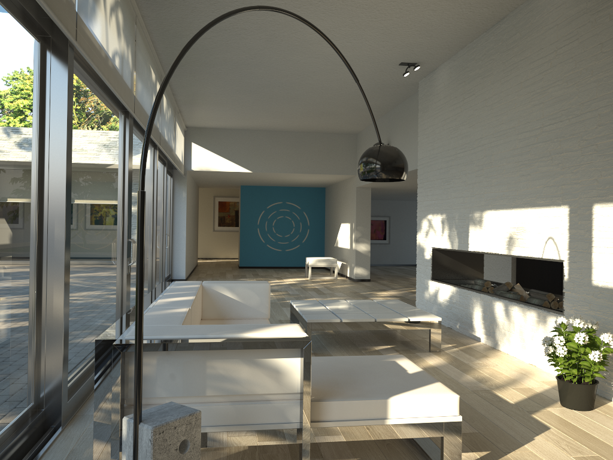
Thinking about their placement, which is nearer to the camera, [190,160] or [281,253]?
[190,160]

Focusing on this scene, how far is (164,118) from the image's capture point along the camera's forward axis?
278 inches

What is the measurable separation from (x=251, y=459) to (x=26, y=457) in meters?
1.04

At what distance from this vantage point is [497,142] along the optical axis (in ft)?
16.3

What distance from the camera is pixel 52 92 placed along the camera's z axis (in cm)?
285

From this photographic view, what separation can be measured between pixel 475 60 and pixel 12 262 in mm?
4649

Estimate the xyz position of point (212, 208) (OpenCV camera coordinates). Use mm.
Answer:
(-3144, -481, 17701)

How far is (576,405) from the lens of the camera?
3249 millimetres

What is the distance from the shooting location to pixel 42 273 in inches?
112

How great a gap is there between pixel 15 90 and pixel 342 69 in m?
4.61

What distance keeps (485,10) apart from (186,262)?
768 cm

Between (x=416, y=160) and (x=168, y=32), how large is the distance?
150 inches

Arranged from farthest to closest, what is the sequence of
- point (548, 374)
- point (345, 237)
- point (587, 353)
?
point (345, 237) > point (548, 374) > point (587, 353)

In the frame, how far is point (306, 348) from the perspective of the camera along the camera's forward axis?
2.14 m

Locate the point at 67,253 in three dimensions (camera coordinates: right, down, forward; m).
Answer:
(-1.31, 0.16, 2.90)

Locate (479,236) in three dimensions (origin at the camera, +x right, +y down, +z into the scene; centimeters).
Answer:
(172, 13, 528)

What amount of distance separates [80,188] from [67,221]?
18.1 inches

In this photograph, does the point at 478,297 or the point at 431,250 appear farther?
the point at 431,250

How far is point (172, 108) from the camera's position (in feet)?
26.3

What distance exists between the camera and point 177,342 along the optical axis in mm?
2077

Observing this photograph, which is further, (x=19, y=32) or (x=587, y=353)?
(x=587, y=353)

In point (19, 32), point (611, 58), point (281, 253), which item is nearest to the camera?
point (19, 32)

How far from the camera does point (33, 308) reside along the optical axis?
109 inches
